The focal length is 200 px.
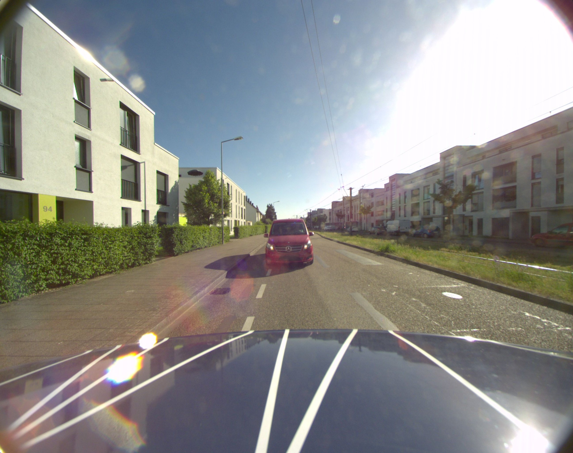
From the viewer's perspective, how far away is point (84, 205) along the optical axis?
9.19 metres

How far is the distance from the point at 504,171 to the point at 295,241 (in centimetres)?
3175

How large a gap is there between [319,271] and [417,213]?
129 feet

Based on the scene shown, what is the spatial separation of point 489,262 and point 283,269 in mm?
8851

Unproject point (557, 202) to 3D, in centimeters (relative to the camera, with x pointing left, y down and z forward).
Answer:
(-2517, -241, 1874)

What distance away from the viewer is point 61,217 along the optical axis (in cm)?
911

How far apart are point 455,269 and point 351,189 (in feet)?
83.5

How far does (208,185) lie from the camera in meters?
17.4

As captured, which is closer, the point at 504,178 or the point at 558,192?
the point at 558,192

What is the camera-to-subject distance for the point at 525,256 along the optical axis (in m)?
9.92

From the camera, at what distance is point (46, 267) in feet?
14.4

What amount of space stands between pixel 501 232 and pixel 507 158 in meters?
8.45

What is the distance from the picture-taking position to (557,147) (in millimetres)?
18720

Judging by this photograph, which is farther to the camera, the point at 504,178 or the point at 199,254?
the point at 504,178

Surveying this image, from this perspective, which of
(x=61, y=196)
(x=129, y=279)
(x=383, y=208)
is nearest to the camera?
(x=129, y=279)

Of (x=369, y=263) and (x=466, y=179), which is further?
(x=466, y=179)

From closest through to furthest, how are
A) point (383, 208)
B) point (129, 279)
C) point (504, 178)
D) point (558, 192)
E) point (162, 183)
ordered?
point (129, 279)
point (162, 183)
point (558, 192)
point (504, 178)
point (383, 208)

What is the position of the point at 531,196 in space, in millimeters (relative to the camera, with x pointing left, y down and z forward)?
(-25205, -3323, 20837)

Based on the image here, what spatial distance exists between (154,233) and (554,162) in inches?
1298

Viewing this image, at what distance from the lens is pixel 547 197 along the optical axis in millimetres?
19452

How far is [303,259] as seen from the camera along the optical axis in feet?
25.4

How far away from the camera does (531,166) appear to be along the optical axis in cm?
2075

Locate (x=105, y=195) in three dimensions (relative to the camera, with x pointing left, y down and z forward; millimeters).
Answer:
(8941, -1637, 9898)
